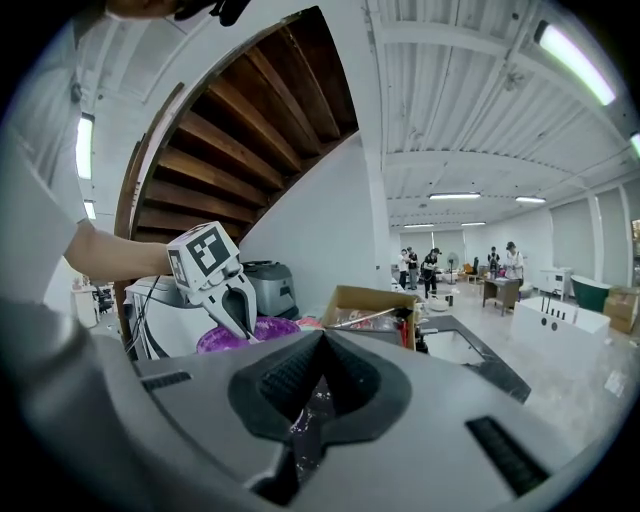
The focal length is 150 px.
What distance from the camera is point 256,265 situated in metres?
1.22

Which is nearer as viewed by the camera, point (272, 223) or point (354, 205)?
point (354, 205)

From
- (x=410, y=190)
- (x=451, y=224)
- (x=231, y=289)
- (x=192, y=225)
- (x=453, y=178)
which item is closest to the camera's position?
(x=231, y=289)

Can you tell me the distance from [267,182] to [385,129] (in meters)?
1.31

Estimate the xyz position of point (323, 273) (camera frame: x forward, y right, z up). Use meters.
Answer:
(1.525, -0.003, -0.172)

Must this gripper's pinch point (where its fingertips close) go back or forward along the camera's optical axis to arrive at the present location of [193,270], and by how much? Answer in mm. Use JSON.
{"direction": "forward", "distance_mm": 45}

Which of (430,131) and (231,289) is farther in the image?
(430,131)

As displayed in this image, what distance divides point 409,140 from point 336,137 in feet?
3.43

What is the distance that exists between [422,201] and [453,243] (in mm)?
2824

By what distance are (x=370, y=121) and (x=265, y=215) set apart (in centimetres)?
150.9

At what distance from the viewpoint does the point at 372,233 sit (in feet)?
4.61

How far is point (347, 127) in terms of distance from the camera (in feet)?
4.41

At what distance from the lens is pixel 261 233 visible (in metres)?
1.74

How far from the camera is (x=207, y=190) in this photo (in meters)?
1.08

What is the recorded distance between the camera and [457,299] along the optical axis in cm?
337.9

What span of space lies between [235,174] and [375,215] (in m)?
1.43

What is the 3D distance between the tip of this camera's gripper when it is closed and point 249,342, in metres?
0.20

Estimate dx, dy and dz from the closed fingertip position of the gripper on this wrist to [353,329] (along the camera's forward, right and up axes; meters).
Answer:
(0.435, 0.121, -0.227)

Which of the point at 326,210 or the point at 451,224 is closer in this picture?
the point at 326,210

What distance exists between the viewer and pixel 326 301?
1521 millimetres

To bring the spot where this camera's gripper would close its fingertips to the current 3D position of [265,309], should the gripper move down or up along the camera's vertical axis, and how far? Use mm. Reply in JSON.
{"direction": "down", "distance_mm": 373}

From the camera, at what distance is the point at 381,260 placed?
1614mm

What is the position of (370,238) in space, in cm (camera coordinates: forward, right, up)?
(141.1, 45.0, 17.5)

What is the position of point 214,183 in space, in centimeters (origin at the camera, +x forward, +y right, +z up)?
(100.0, -89.0, 59.6)

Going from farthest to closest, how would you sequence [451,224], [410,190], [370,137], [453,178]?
[451,224]
[410,190]
[453,178]
[370,137]

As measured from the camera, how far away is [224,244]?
0.20m

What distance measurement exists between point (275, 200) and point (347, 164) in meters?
0.90
